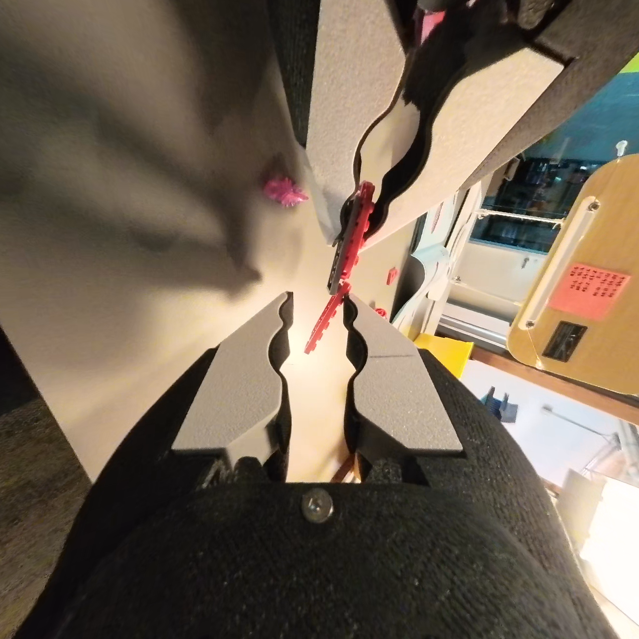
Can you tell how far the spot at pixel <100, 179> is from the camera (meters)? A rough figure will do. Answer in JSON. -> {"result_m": 0.08}
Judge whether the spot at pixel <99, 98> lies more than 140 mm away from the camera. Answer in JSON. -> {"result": false}
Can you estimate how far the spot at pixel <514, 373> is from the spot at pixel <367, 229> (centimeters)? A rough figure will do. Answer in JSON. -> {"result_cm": 321}
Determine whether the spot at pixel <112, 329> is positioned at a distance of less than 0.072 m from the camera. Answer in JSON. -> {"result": false}
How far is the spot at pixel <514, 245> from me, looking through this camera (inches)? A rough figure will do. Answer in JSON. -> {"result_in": 139}
